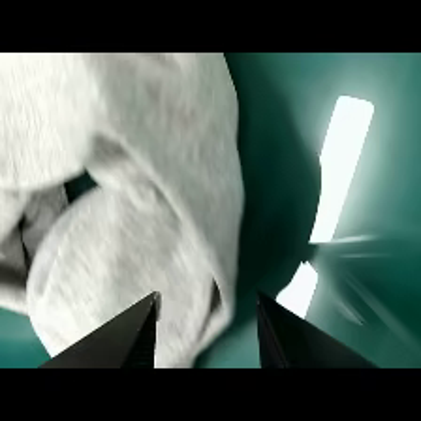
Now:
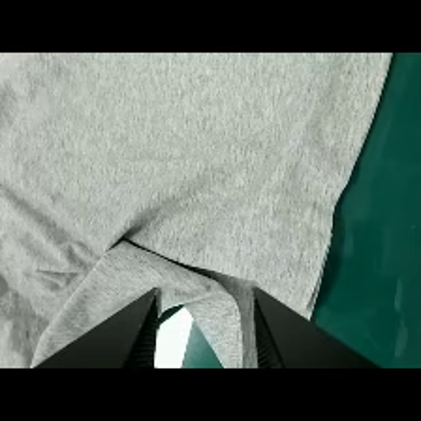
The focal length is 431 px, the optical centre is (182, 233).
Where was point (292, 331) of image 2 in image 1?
on the gripper
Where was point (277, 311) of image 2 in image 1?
on the gripper
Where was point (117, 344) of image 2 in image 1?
on the gripper
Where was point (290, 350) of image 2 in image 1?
on the gripper
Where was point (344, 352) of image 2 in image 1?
on the gripper
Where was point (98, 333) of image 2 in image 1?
on the gripper
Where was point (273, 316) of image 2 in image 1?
on the gripper
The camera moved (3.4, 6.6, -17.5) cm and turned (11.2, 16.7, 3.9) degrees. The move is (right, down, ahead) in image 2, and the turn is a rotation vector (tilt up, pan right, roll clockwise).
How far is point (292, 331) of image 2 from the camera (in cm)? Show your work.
In image 1: it moves with the camera, so can't triangulate
Depth by eye ~ 12.4 cm
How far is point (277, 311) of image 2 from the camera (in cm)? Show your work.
In image 1: it moves with the camera, so can't triangulate
Depth by eye ~ 14.1 cm
